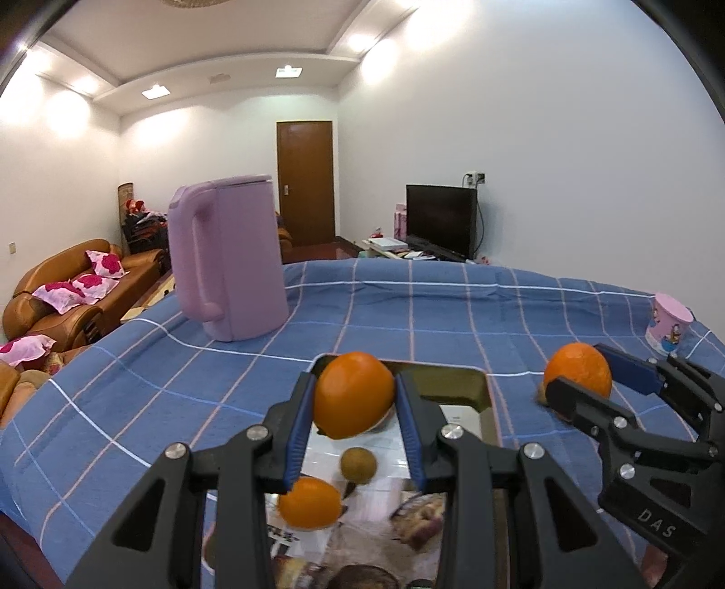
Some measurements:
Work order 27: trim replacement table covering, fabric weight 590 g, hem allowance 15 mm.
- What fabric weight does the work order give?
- The work order gives a fabric weight of 590 g.
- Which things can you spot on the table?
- Oranges, an open tin, a jug, a cup
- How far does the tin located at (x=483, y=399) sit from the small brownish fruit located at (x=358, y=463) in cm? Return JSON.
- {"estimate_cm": 11.5}
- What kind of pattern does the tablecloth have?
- It has a plaid pattern of crossing lines.
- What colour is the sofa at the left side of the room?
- The sofa is brown.
